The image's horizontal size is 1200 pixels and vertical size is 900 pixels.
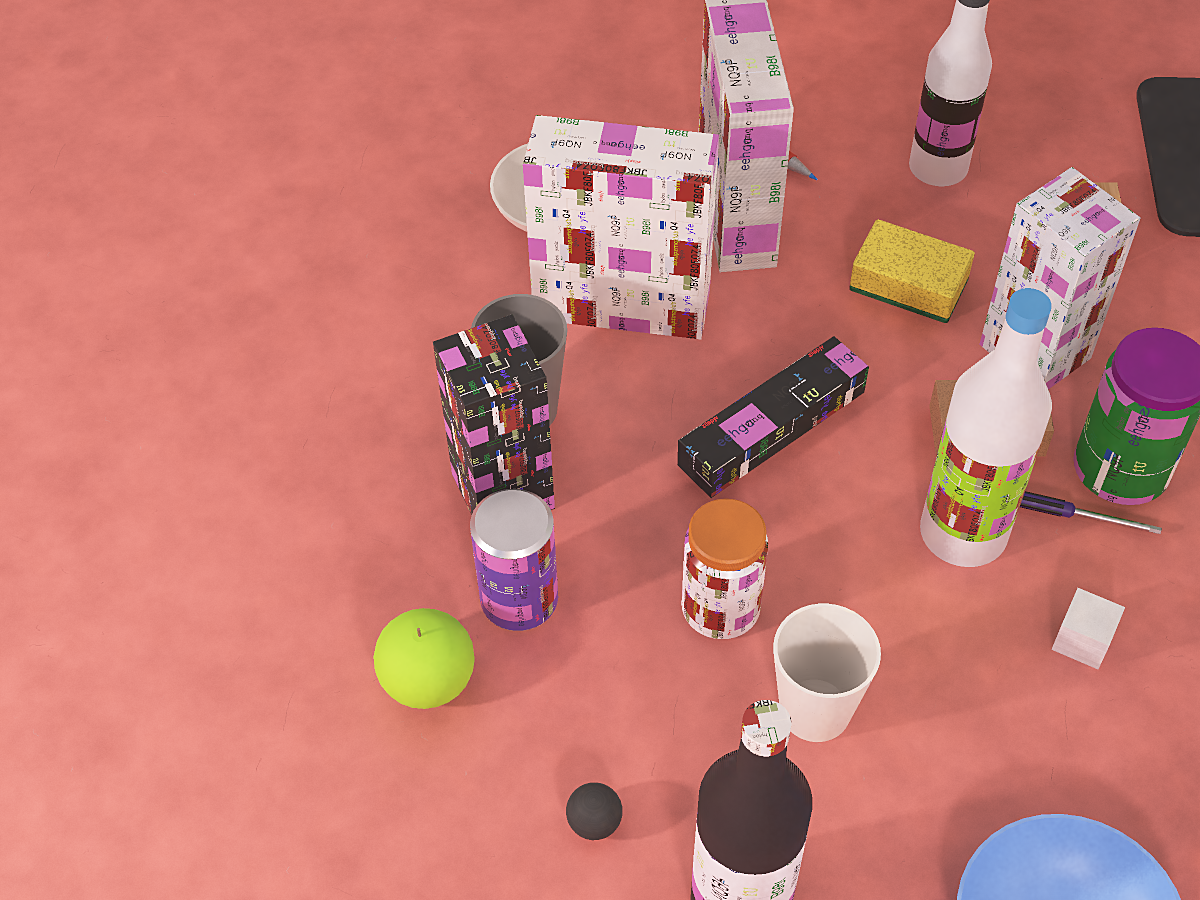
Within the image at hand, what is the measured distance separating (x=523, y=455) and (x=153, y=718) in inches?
14.49

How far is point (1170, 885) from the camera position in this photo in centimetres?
125.0

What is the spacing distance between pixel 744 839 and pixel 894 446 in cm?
52.1

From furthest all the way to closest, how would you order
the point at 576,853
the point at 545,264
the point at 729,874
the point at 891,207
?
the point at 891,207 → the point at 545,264 → the point at 576,853 → the point at 729,874

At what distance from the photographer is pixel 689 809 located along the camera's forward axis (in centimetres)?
134.1

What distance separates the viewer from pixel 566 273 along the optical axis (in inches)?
61.74

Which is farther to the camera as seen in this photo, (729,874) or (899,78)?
(899,78)

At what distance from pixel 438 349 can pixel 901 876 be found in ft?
1.784

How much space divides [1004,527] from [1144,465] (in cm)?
13.3

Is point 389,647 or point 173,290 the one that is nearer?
point 389,647

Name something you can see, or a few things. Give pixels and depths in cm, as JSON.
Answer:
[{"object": "jar", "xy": [1140, 417], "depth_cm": 139.8}, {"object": "cube", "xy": [1088, 628], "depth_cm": 138.4}]

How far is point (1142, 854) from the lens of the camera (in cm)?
126.6

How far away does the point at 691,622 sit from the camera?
142.3 cm

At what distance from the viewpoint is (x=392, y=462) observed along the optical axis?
1.537 meters

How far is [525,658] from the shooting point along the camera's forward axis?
4.659ft

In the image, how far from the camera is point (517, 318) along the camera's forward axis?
4.982 ft

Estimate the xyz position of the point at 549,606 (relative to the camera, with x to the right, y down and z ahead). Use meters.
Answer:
(-0.042, 0.130, 1.424)

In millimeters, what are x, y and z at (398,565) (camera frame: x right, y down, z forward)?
(-173, 99, 1474)
